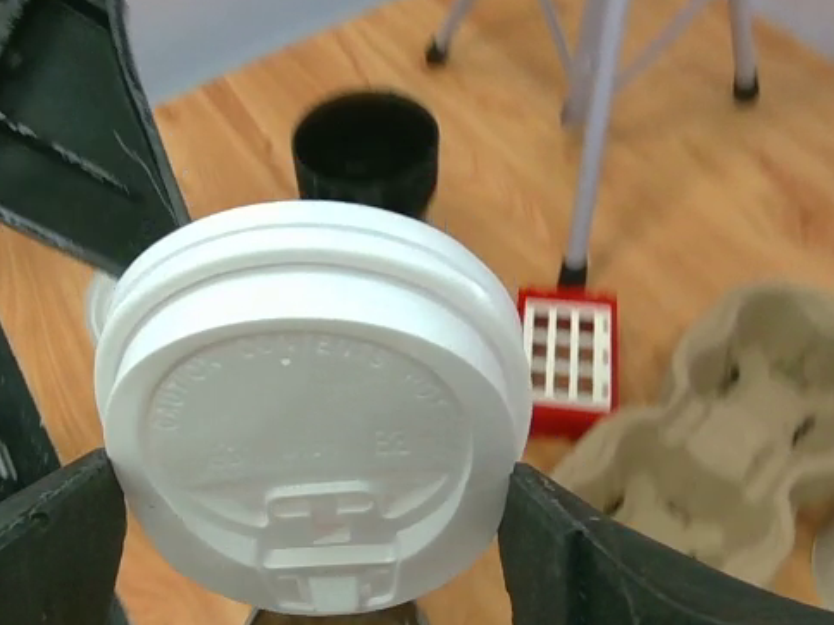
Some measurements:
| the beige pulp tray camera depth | 37.6 centimeters |
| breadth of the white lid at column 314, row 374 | 7.4 centimeters |
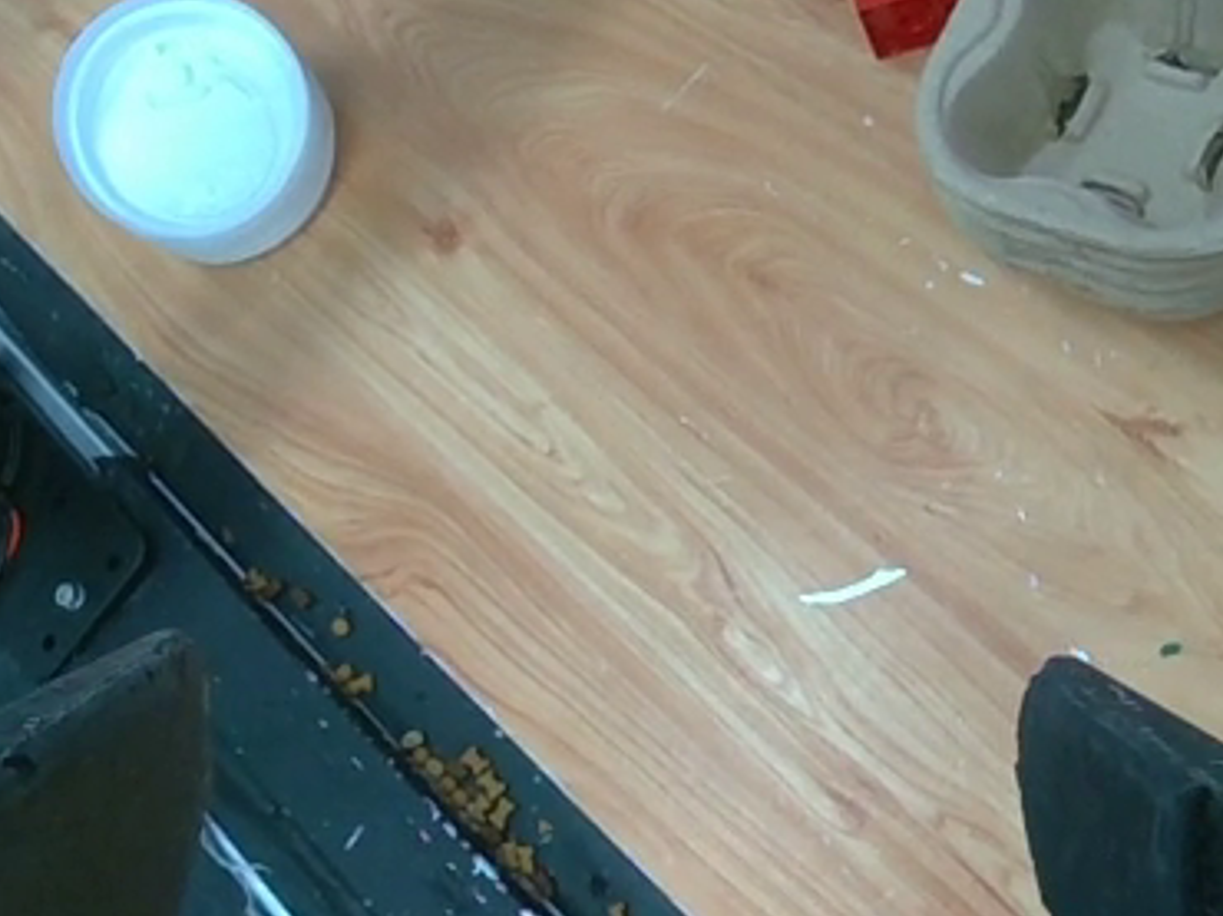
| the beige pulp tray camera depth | 41.1 centimeters |
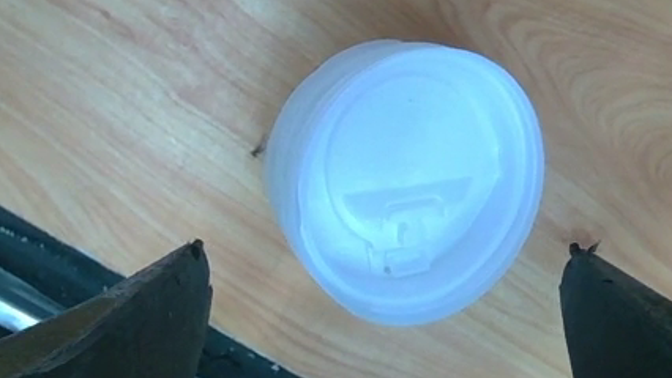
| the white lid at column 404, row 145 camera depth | 22.3 centimeters |
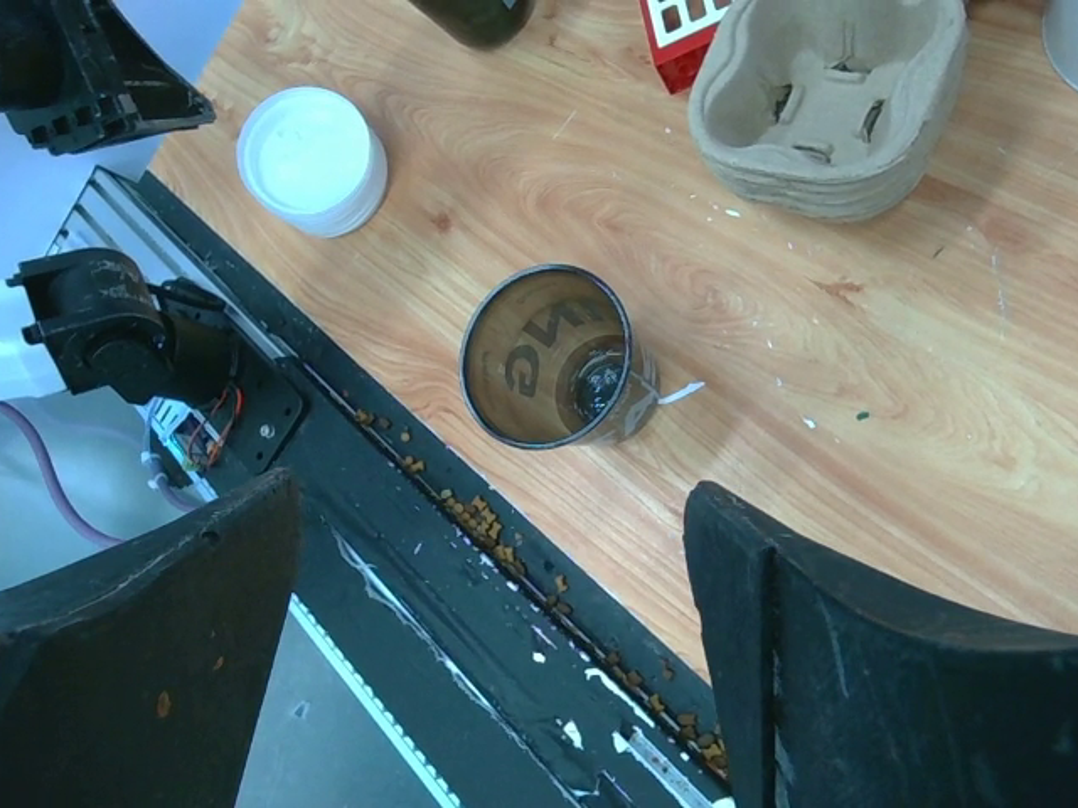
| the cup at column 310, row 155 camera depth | 50.1 centimeters |
